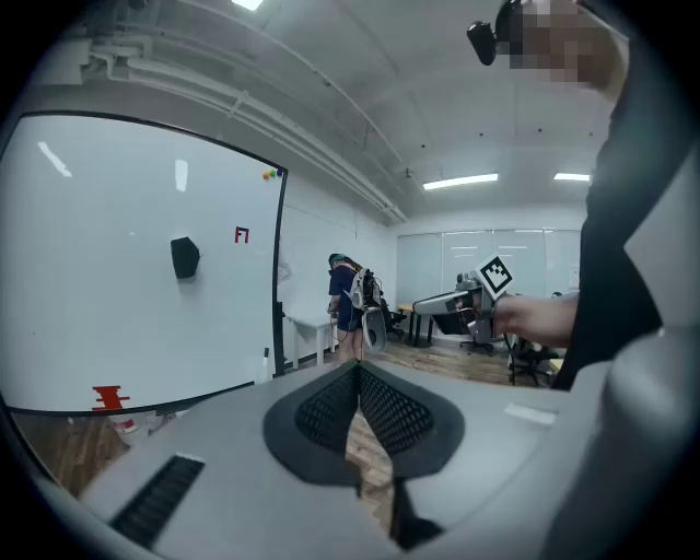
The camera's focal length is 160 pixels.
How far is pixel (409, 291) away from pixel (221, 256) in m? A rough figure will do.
3.7

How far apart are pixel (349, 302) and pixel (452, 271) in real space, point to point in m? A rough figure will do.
2.6

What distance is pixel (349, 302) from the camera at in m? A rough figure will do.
1.7

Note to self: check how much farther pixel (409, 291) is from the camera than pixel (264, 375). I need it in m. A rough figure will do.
3.1

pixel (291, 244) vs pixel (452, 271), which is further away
pixel (452, 271)

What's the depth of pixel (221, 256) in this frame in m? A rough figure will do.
0.5

